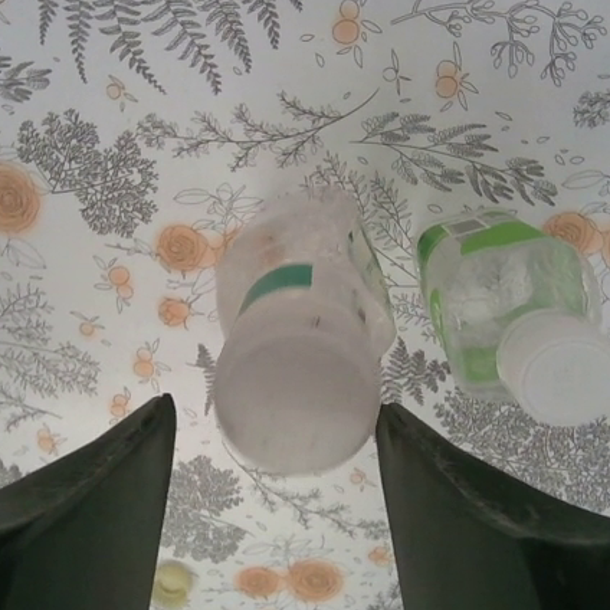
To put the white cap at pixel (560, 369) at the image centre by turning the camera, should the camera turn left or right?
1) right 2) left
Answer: 1
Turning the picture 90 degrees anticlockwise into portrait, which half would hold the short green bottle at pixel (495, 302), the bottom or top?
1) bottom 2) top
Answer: 2
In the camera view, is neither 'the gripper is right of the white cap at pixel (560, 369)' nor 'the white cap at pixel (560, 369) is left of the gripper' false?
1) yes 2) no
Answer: 2
